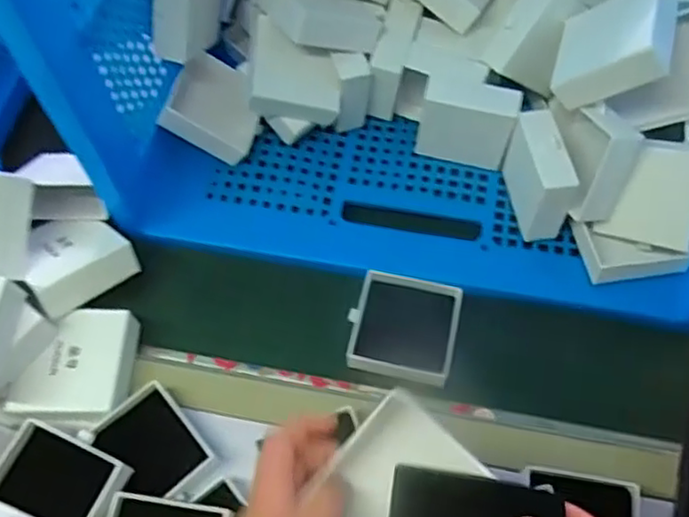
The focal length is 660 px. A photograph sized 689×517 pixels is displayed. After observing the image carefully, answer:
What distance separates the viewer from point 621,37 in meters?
0.535

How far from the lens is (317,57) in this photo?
0.643 metres

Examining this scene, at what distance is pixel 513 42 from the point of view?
2.006ft

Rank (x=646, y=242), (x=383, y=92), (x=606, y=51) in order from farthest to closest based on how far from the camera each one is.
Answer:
1. (x=383, y=92)
2. (x=646, y=242)
3. (x=606, y=51)

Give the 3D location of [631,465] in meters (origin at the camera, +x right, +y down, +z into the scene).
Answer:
(0.236, 0.171, 0.541)

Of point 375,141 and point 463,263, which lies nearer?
point 463,263

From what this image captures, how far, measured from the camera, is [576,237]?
62.9cm

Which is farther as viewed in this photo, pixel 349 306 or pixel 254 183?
pixel 254 183

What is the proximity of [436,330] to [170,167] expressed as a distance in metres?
0.309

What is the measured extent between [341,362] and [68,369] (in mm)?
242

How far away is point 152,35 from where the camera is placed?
61.6cm

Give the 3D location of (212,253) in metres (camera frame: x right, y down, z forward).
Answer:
(-0.125, -0.005, 0.625)

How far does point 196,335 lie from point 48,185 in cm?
19.6

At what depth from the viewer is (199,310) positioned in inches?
24.62

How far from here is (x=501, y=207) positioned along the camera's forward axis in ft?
2.170

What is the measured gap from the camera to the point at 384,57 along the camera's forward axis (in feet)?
2.109

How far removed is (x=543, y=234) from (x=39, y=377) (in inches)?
18.84

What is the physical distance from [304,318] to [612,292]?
0.939ft

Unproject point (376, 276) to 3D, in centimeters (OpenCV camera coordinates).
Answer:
(3.0, 1.7, 61.8)

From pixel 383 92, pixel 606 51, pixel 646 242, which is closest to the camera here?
pixel 606 51

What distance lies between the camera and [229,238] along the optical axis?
0.646 meters

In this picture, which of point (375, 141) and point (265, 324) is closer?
point (265, 324)

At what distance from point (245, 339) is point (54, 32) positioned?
305 mm
